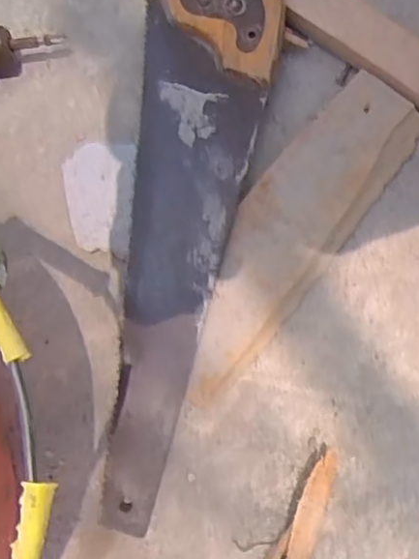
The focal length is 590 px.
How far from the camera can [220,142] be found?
1.146 ft

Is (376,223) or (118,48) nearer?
(376,223)

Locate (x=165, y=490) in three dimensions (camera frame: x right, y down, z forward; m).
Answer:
(-0.023, 0.113, 0.330)

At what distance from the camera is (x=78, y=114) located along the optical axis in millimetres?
388

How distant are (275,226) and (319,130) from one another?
70 mm

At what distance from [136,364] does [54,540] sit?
4.07 inches

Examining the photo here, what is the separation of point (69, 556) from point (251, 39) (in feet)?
1.010

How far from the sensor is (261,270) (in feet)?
1.119

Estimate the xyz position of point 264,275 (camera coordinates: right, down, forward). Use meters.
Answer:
(0.032, -0.003, 0.341)

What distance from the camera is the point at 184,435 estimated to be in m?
0.338

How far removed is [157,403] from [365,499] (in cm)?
12.3

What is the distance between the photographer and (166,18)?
361 millimetres

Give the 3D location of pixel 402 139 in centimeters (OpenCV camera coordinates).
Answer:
(12.0, -8.7, 36.1)

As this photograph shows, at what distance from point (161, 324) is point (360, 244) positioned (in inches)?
5.08

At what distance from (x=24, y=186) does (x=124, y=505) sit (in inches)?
7.81

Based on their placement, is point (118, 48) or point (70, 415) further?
point (118, 48)

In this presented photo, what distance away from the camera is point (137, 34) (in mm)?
395

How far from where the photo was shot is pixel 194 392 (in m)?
0.326

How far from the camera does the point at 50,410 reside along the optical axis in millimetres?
345

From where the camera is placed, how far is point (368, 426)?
33.1cm

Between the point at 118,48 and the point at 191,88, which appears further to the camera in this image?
the point at 118,48
